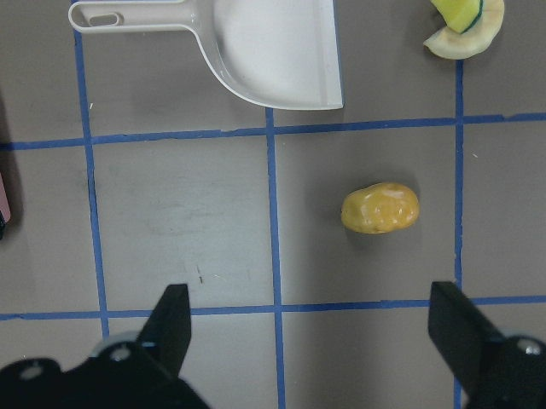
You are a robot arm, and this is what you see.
**Question:** What is the direct line distance between the cream-white dustpan @ (273,51) and the spot at pixel (401,227)? Reply in plain English.
**Answer:** Straight-line distance, the cream-white dustpan @ (273,51) to the spot at pixel (401,227): 10.6 inches.

**Question:** What's the range from the camera to the spot at pixel (13,239)? Answer in a sentence.
**Answer:** Looking through the camera, the spot at pixel (13,239) is about 21.0 inches away.

**Question:** Quick one: depth of the spot at pixel (469,106)? Answer in a sentence.
**Answer:** The depth at the spot at pixel (469,106) is 20.0 inches.

**Question:** Give me the depth of the cream-white dustpan @ (273,51). Answer in a sentence.
**Answer:** From the viewpoint of this photo, the cream-white dustpan @ (273,51) is 19.4 inches away.

**Question:** What's the distance from my viewpoint to the spot at pixel (401,227)? Answer in a sentence.
**Answer:** The spot at pixel (401,227) lies at roughly 18.6 inches from the camera.

**Question:** How far away from the viewer does the spot at pixel (400,260) sit? Answer in a sentence.
**Answer:** The spot at pixel (400,260) has a depth from the camera of 20.4 inches.

**Question:** The spot at pixel (505,118) — depth? Answer in a sentence.
**Answer:** Seen from the camera, the spot at pixel (505,118) lies at a depth of 20.0 inches.

**Question:** Report the depth value at the spot at pixel (520,73). Answer in a sentence.
**Answer:** The depth of the spot at pixel (520,73) is 20.0 inches.

